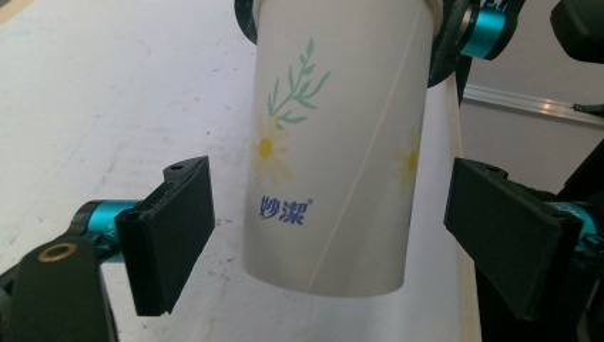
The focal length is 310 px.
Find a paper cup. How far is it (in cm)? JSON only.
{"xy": [342, 63], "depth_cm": 8.5}
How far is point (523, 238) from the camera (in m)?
0.065
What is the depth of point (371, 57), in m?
0.085
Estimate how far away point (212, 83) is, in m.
0.296
